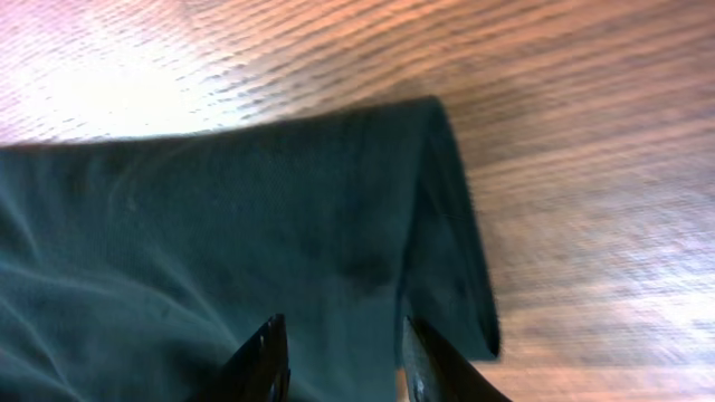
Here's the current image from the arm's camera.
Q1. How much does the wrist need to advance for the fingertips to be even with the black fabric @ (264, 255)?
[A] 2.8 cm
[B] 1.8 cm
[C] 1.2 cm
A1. [A]

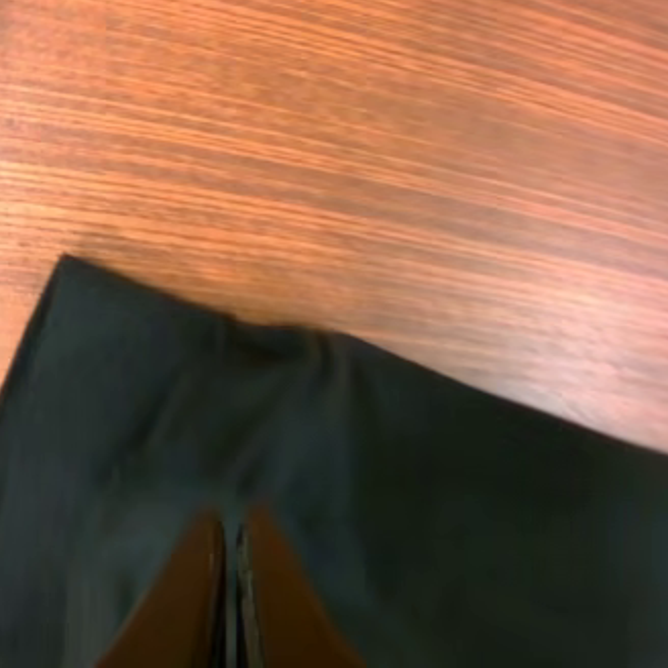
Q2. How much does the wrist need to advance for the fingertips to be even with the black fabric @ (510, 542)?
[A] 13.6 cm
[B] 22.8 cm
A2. [A]

